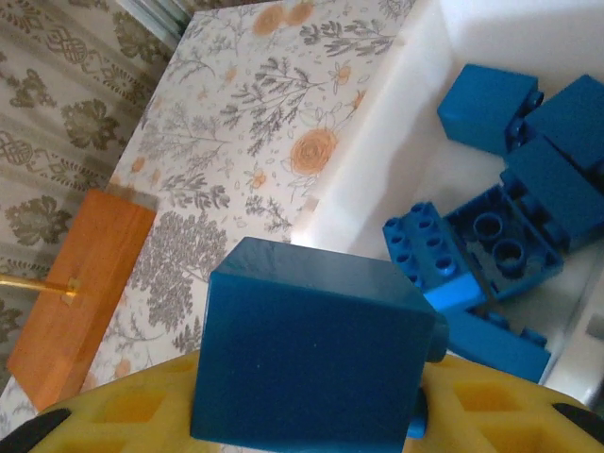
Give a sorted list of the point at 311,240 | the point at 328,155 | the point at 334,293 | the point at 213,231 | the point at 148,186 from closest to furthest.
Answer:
1. the point at 334,293
2. the point at 311,240
3. the point at 328,155
4. the point at 213,231
5. the point at 148,186

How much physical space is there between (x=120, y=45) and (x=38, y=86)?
0.116 metres

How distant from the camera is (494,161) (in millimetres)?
209

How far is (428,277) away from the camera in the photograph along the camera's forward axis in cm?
16.1

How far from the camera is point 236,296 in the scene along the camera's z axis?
6.2 cm

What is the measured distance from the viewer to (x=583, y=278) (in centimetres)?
17.0

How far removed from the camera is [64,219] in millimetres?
490

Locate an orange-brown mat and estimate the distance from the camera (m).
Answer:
(80,284), 0.372 m

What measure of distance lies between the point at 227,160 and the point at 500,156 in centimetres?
22.4

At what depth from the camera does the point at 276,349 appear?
0.209 ft

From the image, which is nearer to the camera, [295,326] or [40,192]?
[295,326]

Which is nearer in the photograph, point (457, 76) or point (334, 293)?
point (334, 293)

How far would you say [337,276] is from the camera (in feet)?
0.240

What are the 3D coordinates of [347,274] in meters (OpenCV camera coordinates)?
(0.009, 0.010, 0.076)

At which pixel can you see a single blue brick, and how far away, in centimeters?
(310,354), 6.3 centimeters

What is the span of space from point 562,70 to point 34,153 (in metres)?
0.528

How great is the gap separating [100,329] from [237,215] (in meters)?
0.181

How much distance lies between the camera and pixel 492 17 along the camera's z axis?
168 millimetres

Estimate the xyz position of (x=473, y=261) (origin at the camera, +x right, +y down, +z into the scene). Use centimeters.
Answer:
(7.9, 1.7, 17.2)
